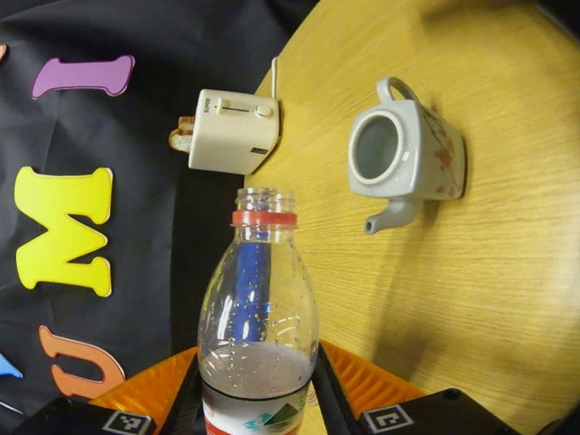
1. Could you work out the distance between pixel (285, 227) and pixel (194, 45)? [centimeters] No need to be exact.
70 cm
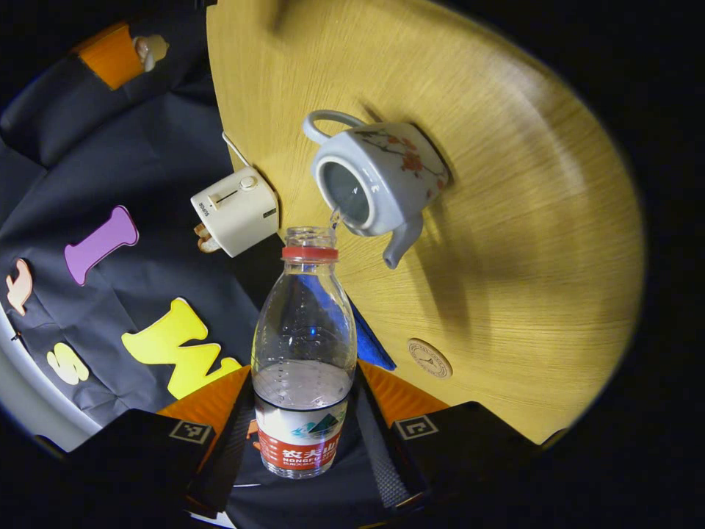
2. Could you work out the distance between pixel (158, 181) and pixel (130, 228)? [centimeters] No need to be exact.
17 cm
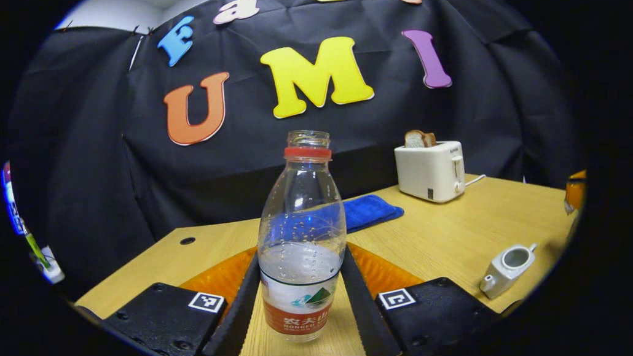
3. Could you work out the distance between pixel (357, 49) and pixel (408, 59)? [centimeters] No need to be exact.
18 cm
